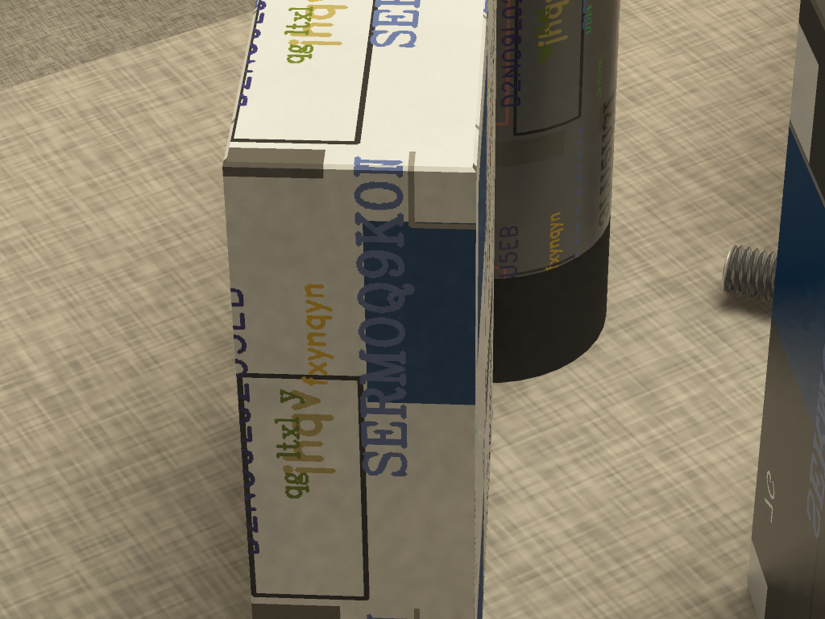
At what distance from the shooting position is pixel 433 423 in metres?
0.59

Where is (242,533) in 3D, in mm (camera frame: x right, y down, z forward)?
(-49, 64, 748)

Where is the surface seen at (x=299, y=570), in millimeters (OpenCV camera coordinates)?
(-27, 62, 621)

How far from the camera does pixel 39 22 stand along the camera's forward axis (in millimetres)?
2300

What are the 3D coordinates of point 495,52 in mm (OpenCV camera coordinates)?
(22, -68, 696)

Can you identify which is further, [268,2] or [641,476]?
[641,476]

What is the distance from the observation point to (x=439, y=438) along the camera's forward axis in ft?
1.95

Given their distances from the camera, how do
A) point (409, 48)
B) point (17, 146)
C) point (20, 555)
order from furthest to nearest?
point (17, 146)
point (20, 555)
point (409, 48)

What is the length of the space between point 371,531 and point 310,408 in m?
0.04

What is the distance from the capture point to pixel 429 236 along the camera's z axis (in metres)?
0.56

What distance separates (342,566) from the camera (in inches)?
24.40

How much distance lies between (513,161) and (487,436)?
3.36 inches

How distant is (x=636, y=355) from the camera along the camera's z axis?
81.2cm

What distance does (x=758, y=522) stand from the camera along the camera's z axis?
27.82 inches

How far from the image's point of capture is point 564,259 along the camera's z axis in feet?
2.56

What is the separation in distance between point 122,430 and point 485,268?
6.99 inches

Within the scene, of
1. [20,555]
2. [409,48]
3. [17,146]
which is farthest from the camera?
[17,146]

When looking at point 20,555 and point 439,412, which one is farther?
point 20,555

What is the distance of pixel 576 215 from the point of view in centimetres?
77.5

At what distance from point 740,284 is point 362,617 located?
0.780 feet

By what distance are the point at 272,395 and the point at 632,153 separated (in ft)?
1.11
